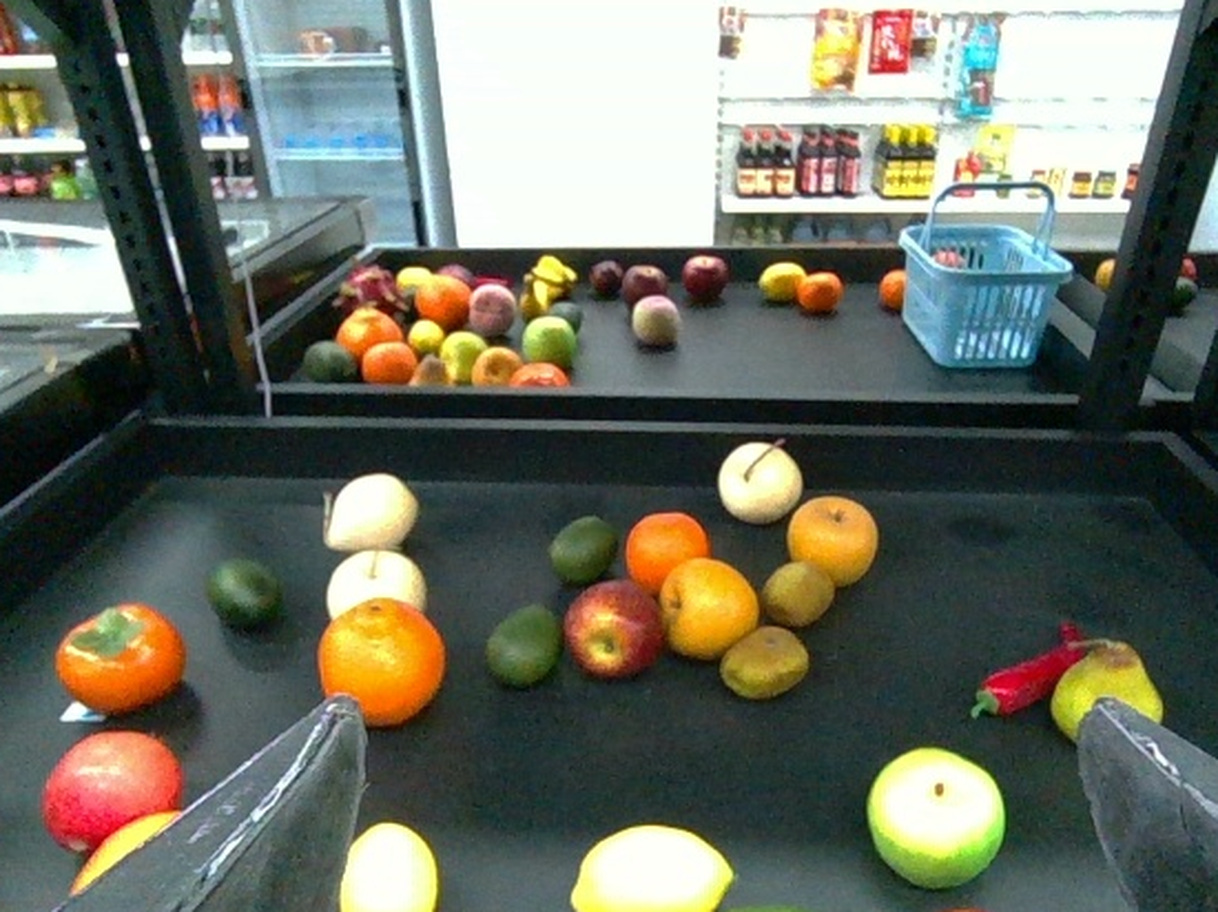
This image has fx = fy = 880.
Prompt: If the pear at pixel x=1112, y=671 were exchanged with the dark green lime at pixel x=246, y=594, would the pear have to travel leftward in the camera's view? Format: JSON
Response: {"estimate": "yes"}

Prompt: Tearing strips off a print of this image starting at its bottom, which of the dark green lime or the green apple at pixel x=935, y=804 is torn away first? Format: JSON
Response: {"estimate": "the green apple"}

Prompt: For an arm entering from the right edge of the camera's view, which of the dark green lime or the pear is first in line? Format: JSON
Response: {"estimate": "the pear"}

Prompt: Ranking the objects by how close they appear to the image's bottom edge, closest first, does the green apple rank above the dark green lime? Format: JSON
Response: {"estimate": "yes"}

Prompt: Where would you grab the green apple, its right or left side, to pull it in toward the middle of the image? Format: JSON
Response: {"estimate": "left"}

